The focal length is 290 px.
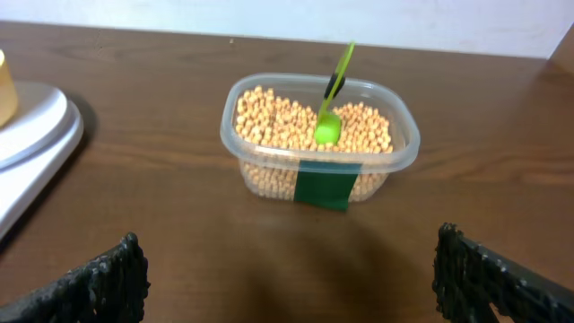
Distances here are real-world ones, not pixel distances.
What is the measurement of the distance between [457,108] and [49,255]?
0.479 metres

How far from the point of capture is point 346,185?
0.755 ft

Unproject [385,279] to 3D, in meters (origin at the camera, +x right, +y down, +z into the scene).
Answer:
(0.075, 0.089, 0.216)

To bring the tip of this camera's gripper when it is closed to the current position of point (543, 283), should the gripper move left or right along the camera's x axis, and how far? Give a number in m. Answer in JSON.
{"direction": "right", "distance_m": 0.054}

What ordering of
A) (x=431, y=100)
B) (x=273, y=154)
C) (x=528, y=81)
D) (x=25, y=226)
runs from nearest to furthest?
1. (x=273, y=154)
2. (x=25, y=226)
3. (x=431, y=100)
4. (x=528, y=81)

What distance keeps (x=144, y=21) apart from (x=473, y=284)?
1.963 feet

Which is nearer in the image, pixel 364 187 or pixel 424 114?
pixel 364 187

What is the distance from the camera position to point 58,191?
0.837 feet

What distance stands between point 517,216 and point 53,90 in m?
0.475

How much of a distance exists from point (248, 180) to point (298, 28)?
381 millimetres

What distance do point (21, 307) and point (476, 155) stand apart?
15.17 inches

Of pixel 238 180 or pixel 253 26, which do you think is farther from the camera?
pixel 253 26

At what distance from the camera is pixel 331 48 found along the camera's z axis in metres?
0.520

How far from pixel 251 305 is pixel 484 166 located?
0.284 m

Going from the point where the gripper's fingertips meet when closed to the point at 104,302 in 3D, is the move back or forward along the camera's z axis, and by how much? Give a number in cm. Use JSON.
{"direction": "back", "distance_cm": 1.9}

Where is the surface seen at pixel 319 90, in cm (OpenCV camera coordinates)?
(3.5, -6.9, 28.9)

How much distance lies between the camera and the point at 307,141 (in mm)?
247

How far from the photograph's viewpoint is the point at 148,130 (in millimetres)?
324

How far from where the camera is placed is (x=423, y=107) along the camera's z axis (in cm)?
39.8

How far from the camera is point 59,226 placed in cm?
23.0

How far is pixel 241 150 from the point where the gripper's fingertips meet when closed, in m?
0.124

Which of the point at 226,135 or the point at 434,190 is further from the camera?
the point at 434,190

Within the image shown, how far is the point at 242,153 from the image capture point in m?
0.208

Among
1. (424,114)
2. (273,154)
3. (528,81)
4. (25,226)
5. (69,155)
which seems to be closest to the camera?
(273,154)

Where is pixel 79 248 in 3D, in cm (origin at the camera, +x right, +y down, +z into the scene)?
(-15.5, 6.7, 21.8)

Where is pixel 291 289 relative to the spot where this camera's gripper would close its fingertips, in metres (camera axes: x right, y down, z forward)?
(0.005, 0.057, 0.111)

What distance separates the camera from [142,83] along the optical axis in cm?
39.5
